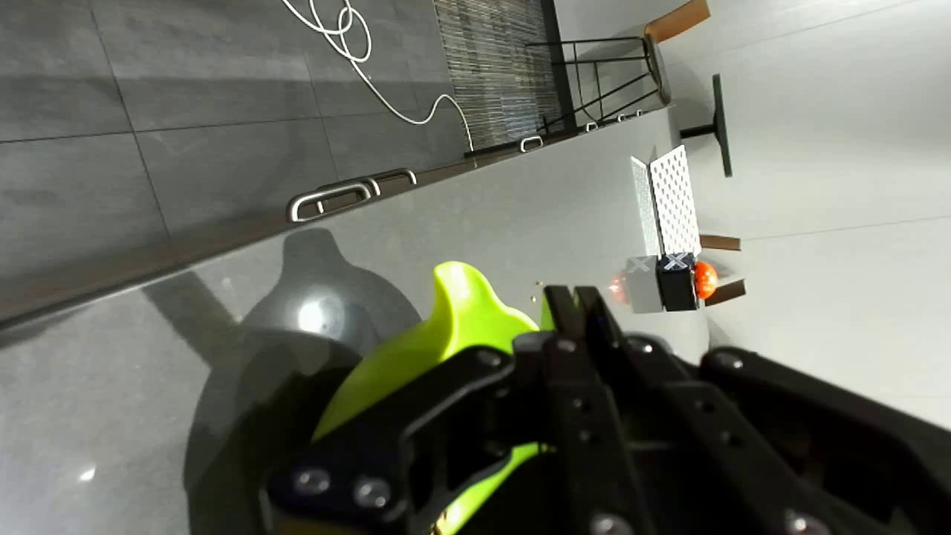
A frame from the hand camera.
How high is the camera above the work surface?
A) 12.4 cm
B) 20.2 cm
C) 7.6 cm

B

